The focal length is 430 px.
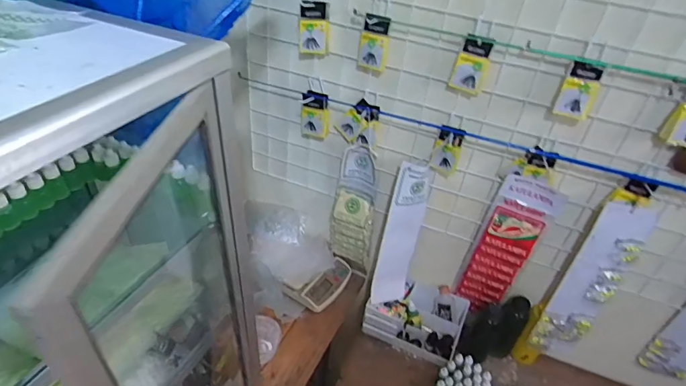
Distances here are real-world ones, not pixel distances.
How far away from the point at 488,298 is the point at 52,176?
887 mm

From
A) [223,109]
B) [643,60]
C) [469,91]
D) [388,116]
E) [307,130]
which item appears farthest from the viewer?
[307,130]

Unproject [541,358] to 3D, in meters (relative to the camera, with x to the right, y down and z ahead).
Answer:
(0.464, 0.386, 1.015)

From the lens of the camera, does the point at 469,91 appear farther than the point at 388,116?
No

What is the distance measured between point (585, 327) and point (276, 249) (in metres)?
0.71

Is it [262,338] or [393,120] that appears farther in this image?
[262,338]

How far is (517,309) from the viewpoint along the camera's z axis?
3.231 feet

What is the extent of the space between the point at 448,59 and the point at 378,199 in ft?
1.12

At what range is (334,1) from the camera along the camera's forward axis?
0.78 meters

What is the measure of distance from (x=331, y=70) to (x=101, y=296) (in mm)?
569

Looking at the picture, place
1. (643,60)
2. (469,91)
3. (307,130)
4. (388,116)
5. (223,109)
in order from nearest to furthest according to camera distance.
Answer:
(223,109)
(643,60)
(469,91)
(388,116)
(307,130)

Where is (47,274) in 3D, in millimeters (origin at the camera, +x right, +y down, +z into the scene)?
(-171, 47, 251)

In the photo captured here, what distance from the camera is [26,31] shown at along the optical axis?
439 mm

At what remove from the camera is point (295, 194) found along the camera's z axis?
108.8 centimetres

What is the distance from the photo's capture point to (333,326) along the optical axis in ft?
3.33

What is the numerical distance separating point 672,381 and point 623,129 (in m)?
0.61

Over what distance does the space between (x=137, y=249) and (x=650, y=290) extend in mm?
939

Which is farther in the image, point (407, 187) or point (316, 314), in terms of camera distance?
point (316, 314)

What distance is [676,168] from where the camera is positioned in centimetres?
68.9

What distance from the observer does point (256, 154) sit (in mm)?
1054

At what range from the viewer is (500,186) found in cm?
85.6

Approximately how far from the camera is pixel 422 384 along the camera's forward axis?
991mm

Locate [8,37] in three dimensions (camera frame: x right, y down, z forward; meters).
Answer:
(-0.333, -0.155, 0.432)
